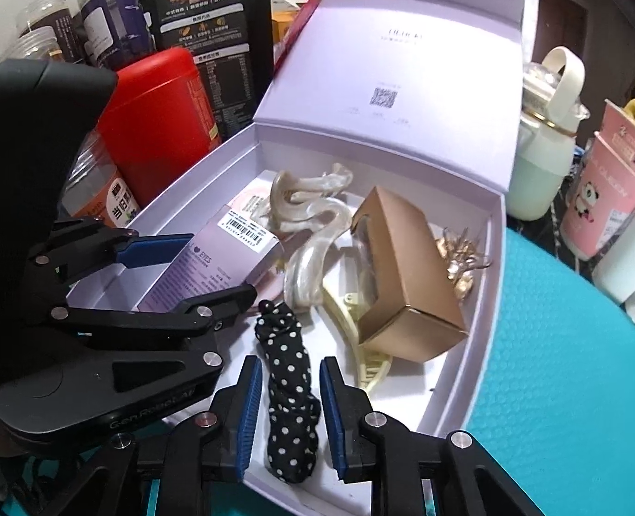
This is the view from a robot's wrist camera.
From this vantage point, how far off is the surface at (409,67) (millimetres)? No need to be exact.
Answer: 199
Which of the surface at (413,144) and the surface at (288,387) is at the front, depth-wise?
Answer: surface at (288,387)
In this picture, how far from the camera is the surface at (487,157) (millimetres)? No need to be exact.
Answer: 177
The surface at (507,219) is how far from the camera (millimetres)? No need to be exact.
Answer: 258
Depth of the surface at (535,282) from the viewer (millimetres)? No need to be exact.
Answer: 194
How far from the camera would you say the surface at (476,369) is (millimetres)? No need to be exact.
Answer: 107
